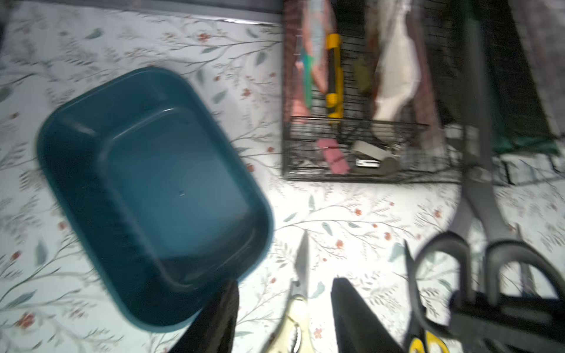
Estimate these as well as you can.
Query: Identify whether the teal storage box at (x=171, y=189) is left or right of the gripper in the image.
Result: left
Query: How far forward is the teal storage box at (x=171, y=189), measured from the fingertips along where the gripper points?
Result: roughly 16.5 cm
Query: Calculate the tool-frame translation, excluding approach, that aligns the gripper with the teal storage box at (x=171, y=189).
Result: left: 14.7 cm, down: 4.7 cm
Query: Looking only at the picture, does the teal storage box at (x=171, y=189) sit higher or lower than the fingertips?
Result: higher
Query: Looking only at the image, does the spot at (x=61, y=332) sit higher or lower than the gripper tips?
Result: lower
